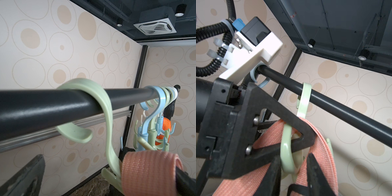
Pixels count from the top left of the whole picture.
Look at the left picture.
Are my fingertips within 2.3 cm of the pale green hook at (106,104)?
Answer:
Nope
